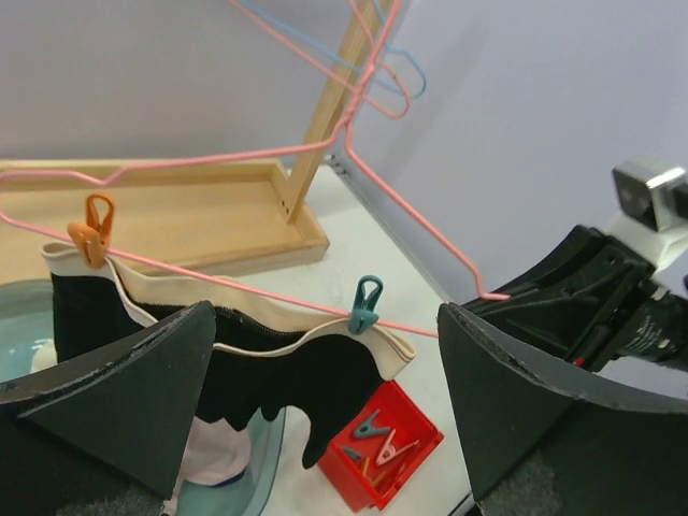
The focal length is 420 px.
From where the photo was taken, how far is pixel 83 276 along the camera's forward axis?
0.944ft

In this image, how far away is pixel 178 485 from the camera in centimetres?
45.8

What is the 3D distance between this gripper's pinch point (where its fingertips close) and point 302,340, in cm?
16.5

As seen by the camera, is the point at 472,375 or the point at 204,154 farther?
the point at 204,154

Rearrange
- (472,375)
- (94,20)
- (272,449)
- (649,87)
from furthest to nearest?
(649,87), (94,20), (272,449), (472,375)

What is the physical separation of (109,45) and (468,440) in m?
0.679

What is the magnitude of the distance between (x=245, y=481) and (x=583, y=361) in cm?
38.7

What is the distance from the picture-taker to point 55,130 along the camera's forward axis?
2.050 feet

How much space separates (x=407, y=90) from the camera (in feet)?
2.925

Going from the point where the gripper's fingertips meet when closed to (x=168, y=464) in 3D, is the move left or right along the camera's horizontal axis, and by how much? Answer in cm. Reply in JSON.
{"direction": "left", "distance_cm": 4.1}

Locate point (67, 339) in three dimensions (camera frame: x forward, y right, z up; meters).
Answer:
(0.316, -0.208, -0.058)

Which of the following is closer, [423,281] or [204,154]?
[204,154]

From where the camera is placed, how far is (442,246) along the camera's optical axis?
912 mm

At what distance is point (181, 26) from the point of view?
24.07 inches

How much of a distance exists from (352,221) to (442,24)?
0.421 m

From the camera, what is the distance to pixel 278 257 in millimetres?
716

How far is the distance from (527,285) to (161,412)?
0.268m

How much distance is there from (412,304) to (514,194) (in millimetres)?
280

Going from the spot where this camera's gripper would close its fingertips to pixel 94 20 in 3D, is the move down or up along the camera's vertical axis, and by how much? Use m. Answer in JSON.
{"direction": "up", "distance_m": 0.333}

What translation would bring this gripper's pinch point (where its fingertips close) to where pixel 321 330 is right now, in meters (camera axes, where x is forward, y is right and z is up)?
(0.159, -0.009, -0.032)

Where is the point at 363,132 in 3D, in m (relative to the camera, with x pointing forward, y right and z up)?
(1.012, 0.053, 0.311)

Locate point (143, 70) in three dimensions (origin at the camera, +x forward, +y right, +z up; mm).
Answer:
(629, -298, 289)

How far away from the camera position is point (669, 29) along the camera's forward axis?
0.565m

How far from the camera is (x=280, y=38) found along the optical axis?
701 millimetres

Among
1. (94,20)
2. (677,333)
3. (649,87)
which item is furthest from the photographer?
(649,87)

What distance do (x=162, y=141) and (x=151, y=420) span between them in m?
0.743
